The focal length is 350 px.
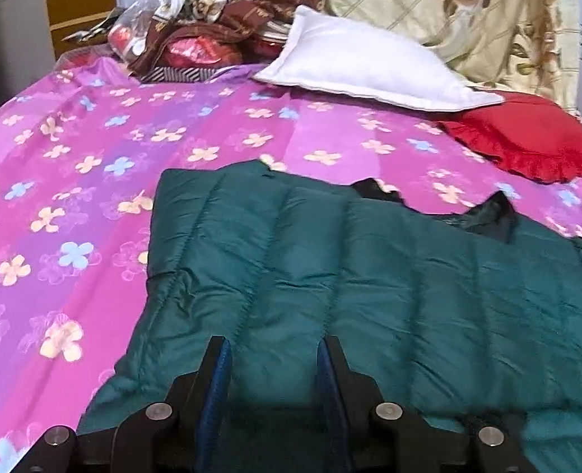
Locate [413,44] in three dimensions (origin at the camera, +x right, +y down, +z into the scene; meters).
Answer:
(0.267, -0.419, 0.632)

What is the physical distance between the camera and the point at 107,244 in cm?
28.3

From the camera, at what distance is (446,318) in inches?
7.29

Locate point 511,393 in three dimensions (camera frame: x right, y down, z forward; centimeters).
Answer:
(12.8, 8.7, 15.4)

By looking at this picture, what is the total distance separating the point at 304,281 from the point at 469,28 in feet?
2.918

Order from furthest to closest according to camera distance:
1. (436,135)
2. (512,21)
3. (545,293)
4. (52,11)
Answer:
(52,11)
(512,21)
(436,135)
(545,293)

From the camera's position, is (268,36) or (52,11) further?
(52,11)

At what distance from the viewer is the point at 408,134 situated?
495 millimetres

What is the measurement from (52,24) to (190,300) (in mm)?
1388

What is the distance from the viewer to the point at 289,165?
39.7 centimetres

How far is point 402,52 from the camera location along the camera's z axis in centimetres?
58.2

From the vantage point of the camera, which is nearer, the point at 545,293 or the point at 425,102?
the point at 545,293

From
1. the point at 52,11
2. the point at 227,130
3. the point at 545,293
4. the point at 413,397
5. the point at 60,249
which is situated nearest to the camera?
the point at 413,397

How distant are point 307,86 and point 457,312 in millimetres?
461

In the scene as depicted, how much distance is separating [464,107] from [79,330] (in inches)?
24.12

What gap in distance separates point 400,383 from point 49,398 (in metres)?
0.224

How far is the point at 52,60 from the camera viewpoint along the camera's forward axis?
1.025 metres

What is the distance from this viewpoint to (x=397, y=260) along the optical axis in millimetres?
217

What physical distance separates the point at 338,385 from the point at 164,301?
129 mm

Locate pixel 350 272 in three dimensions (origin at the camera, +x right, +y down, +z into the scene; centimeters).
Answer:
(3.6, 2.2, 20.6)

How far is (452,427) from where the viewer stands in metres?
0.161

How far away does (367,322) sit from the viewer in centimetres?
18.3

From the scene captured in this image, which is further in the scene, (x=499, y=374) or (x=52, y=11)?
(x=52, y=11)
